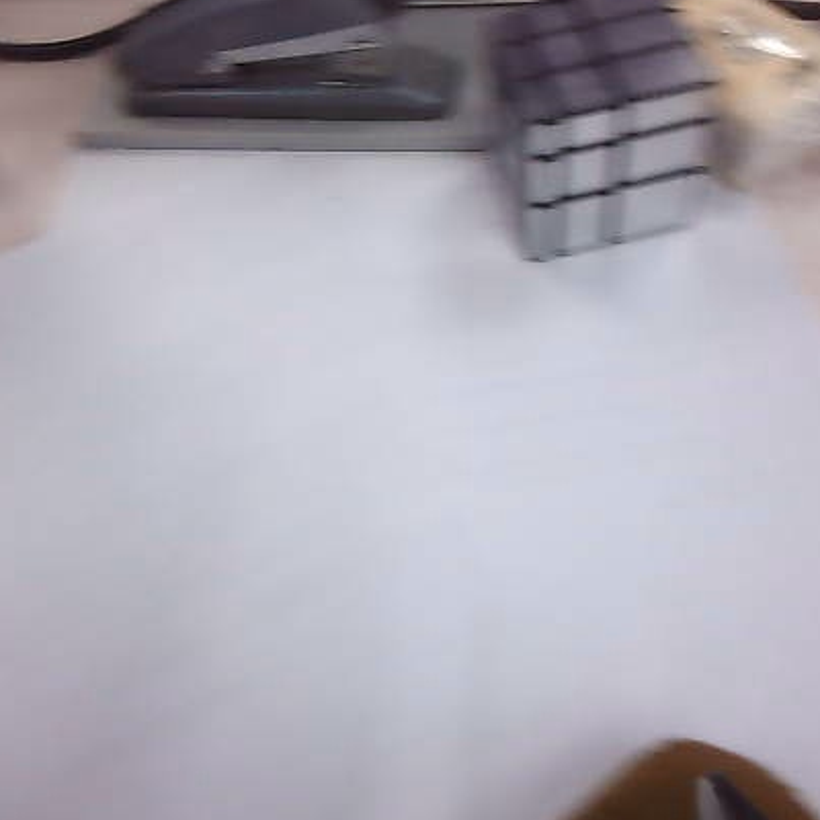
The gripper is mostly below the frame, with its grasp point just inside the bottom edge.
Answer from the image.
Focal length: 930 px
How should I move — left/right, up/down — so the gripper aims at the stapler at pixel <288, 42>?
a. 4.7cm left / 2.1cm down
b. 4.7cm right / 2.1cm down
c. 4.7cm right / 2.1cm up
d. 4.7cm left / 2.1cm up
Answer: d
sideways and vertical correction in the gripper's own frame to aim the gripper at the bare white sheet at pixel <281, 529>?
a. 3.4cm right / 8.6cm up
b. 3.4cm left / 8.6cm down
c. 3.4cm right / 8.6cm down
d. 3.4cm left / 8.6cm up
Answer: b
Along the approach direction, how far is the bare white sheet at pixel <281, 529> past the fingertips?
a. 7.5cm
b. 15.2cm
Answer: b
